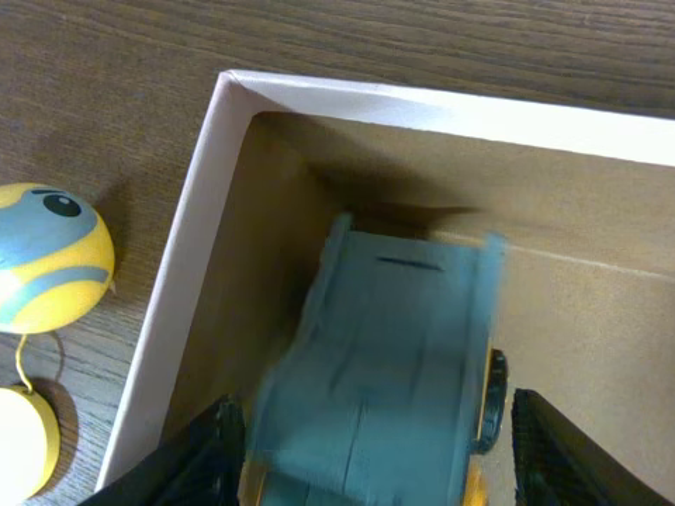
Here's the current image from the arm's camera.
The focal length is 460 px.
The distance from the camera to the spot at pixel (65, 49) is 244 mm.
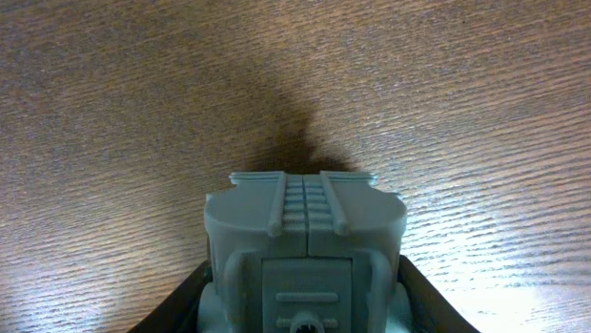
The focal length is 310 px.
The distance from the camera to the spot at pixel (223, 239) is 67 mm.
